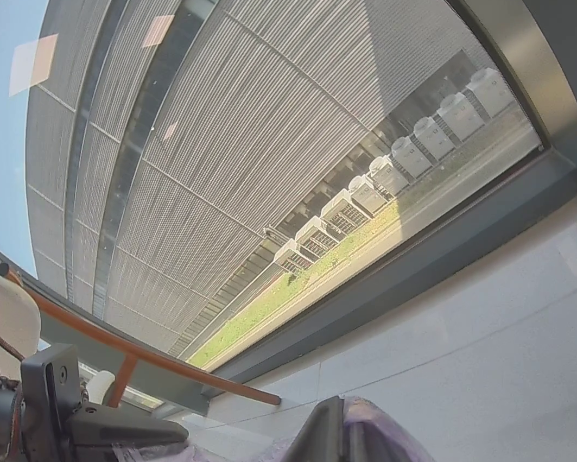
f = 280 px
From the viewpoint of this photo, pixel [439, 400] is 0.315 meters away.
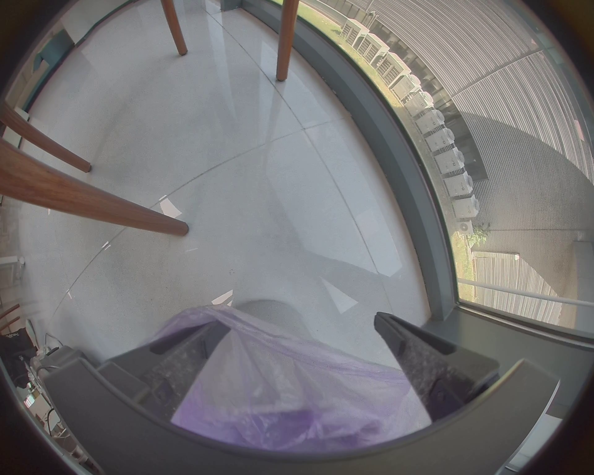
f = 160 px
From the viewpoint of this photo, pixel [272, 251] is 0.302 meters away.
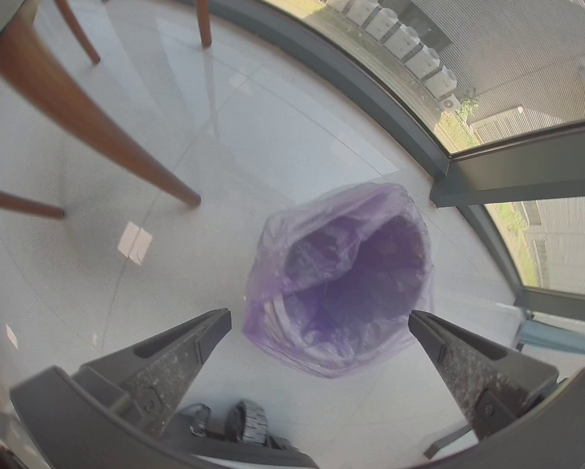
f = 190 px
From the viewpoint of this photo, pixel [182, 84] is 0.352 meters away.
